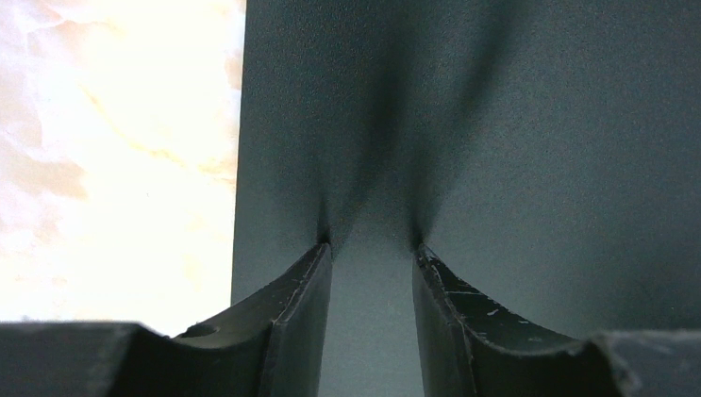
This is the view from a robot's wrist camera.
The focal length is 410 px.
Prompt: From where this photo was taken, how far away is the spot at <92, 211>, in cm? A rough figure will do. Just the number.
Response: 15

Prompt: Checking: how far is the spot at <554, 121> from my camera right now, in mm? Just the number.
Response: 122

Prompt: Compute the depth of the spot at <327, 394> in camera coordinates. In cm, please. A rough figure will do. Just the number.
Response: 19

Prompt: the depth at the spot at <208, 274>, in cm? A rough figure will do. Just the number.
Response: 16

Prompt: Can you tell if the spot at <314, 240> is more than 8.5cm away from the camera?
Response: yes

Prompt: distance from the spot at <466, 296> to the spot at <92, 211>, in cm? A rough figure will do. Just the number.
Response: 13

